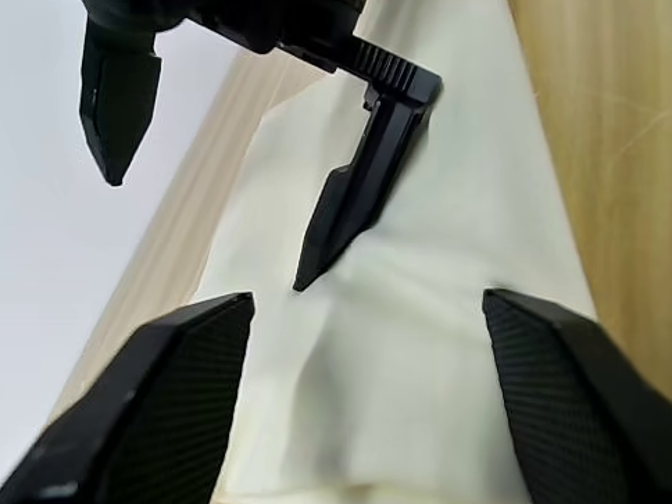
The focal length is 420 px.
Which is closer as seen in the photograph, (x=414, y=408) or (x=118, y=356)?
(x=118, y=356)

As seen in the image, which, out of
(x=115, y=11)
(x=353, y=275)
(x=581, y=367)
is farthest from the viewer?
(x=353, y=275)

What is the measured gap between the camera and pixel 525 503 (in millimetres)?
79

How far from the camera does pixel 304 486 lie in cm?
12.4

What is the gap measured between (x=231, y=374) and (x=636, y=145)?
120mm

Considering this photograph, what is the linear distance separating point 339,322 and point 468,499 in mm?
60

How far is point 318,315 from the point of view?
14.0 cm

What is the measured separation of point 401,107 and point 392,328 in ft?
0.27

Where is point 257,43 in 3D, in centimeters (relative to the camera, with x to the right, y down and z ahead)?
(-2.5, -6.6, 13.5)

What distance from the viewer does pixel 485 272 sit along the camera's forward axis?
107 millimetres

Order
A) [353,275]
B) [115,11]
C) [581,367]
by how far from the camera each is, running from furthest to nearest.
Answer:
[353,275] → [115,11] → [581,367]

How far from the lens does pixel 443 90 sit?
0.16 meters

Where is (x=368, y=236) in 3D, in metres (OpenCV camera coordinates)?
(0.012, -0.006, 0.155)

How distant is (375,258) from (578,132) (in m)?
0.07

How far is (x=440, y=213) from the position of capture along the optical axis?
0.13 metres

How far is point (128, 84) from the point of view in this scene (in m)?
0.16

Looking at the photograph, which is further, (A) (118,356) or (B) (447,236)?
(B) (447,236)

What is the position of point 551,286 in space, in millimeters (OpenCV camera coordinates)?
(56, 9, 106)

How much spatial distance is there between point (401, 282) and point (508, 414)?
46 millimetres

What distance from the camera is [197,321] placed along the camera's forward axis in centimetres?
7.7

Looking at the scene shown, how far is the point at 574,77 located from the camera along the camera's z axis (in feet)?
0.46

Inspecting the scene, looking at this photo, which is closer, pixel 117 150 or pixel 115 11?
pixel 115 11

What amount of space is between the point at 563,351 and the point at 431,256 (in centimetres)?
5.8
